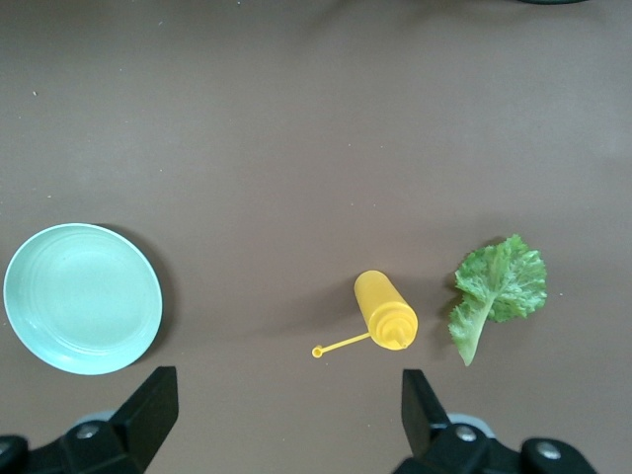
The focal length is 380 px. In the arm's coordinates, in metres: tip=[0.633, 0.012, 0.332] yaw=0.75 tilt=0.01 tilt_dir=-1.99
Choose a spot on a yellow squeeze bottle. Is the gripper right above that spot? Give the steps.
Yellow squeeze bottle: pixel (389, 316)
Spot straight below the gripper: (310, 253)
Gap right in the image ≈ 0.078 m
Gap up in the image ≈ -0.038 m
Image right, in the arm's axes = (cos(yaw), sin(yaw)) = (cos(0.75), sin(0.75)) = (0.732, 0.682)
Image up, in the arm's axes = (-sin(yaw), cos(yaw)) = (-0.682, 0.732)
Move = gap right × image right + gap up × image up = 0.078 × (0.732, 0.682) + (-0.038) × (-0.682, 0.732) = (0.083, 0.025) m
Target = tip + move = (0.633, 0.012) + (0.083, 0.025) = (0.716, 0.037) m
Distance to move = √(0.083² + 0.025²) = 0.087 m
Lined up (within 0.02 m)? 0.087 ≥ 0.02, so no
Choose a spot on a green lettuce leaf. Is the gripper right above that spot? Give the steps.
Green lettuce leaf: pixel (501, 278)
Spot straight below the gripper: (310, 253)
Gap right in the image ≈ 0.245 m
Gap up in the image ≈ -0.034 m
Image right, in the arm's axes = (cos(yaw), sin(yaw)) = (cos(0.75), sin(0.75)) = (0.732, 0.682)
Image up, in the arm's axes = (-sin(yaw), cos(yaw)) = (-0.682, 0.732)
Move = gap right × image right + gap up × image up = 0.245 × (0.732, 0.682) + (-0.034) × (-0.682, 0.732) = (0.203, 0.142) m
Target = tip + move = (0.633, 0.012) + (0.203, 0.142) = (0.836, 0.154) m
Distance to move = √(0.203² + 0.142²) = 0.248 m
Lined up (within 0.02 m)? 0.248 ≥ 0.02, so no
